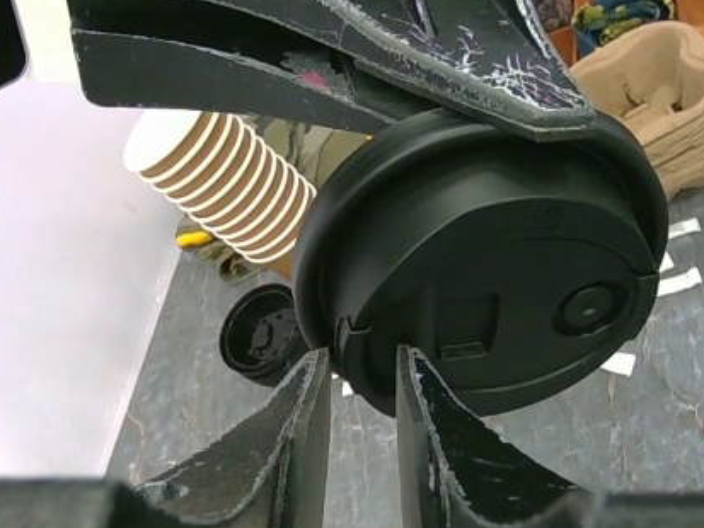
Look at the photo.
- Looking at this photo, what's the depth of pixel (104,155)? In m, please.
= 0.824
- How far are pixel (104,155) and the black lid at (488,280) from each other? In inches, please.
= 30.5
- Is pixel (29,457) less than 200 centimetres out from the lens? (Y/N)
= Y
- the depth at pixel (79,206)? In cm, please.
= 77.9
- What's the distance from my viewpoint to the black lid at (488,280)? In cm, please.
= 13.6
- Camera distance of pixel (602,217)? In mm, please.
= 129
